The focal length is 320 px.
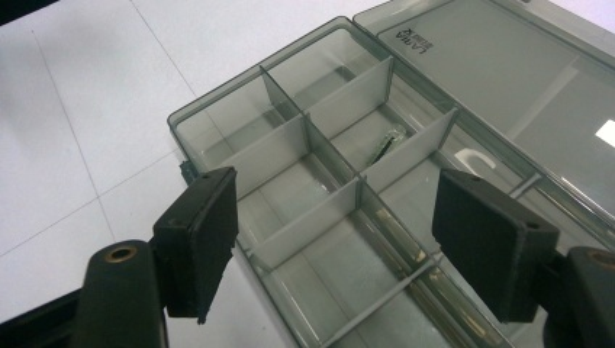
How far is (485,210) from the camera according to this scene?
7.6 cm

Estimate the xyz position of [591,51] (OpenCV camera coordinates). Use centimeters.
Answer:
(19.5, -8.4, 21.5)

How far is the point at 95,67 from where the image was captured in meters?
0.270

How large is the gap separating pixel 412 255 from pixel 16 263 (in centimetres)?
23.8

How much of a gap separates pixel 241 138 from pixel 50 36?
0.236 m

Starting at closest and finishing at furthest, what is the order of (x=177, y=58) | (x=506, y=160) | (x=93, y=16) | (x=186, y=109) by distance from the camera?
(x=506, y=160) < (x=186, y=109) < (x=177, y=58) < (x=93, y=16)

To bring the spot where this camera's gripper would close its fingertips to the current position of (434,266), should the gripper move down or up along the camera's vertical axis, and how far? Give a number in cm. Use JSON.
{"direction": "down", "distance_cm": 3.2}

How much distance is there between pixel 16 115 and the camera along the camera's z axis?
0.836ft

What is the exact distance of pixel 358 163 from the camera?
199 millimetres

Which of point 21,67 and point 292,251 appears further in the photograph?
point 21,67

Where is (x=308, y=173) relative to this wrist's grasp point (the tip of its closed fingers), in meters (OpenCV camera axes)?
(-0.008, -0.007, 0.086)

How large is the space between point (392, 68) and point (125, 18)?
261mm

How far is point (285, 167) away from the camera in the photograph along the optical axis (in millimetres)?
199

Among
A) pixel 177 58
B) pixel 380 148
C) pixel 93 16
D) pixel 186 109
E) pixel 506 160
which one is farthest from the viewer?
pixel 93 16

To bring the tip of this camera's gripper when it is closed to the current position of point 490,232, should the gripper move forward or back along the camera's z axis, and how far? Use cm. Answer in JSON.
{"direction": "back", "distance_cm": 3.8}

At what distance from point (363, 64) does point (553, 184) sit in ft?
0.482

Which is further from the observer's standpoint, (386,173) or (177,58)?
(177,58)

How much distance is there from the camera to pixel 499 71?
21.7 cm

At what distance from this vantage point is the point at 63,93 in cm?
26.0

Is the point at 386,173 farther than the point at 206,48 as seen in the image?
No

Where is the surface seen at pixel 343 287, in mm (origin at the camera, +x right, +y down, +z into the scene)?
(19, 61, 167)

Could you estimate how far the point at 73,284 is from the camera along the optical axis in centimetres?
18.6

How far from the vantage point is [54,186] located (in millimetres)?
219

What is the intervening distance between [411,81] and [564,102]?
0.350 ft

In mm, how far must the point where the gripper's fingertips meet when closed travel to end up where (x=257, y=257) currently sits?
56

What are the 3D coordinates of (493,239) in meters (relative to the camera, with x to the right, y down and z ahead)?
(0.044, 0.016, 0.073)

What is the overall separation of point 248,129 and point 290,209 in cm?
6.8
